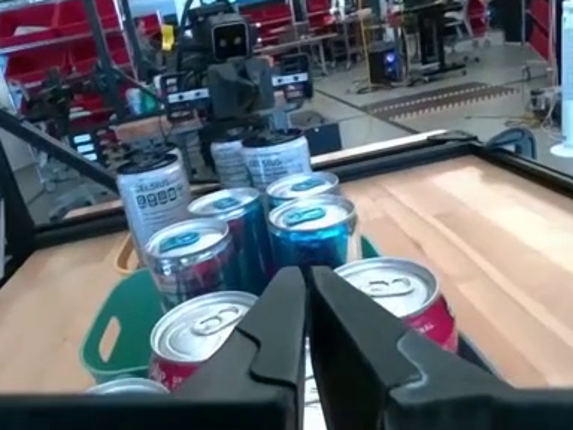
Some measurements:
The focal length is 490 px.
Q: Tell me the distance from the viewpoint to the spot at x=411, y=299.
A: 20.4 centimeters
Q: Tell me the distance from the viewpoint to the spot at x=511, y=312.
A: 39.2 centimeters
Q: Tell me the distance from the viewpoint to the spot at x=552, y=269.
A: 43.9 centimeters
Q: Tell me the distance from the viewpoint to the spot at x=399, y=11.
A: 511.2 centimeters
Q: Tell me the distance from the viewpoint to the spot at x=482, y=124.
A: 392.7 centimeters
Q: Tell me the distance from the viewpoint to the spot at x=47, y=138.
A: 71.7 centimeters
